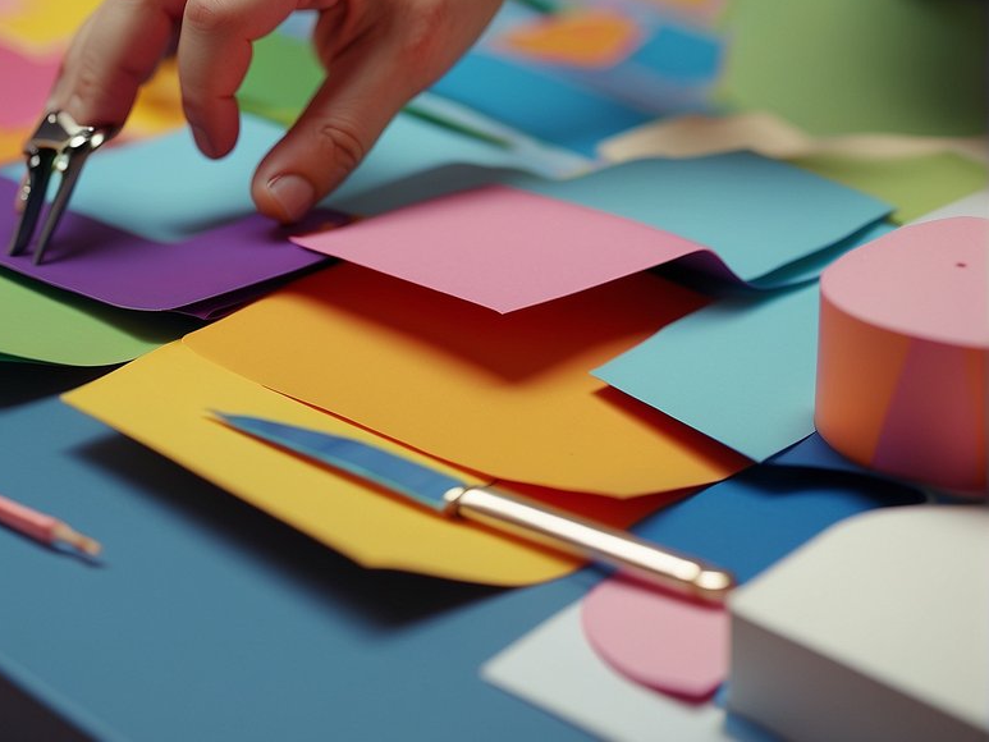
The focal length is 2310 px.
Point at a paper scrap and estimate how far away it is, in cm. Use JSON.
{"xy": [310, 486], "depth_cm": 41.4}
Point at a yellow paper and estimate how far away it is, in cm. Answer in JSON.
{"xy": [479, 378], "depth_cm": 44.9}
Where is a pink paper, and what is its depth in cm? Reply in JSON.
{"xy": [502, 246], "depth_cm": 47.5}
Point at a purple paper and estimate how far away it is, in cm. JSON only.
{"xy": [105, 246], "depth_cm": 49.7}
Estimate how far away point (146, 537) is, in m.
0.42
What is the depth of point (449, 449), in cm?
42.7
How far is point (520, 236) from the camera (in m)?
0.48
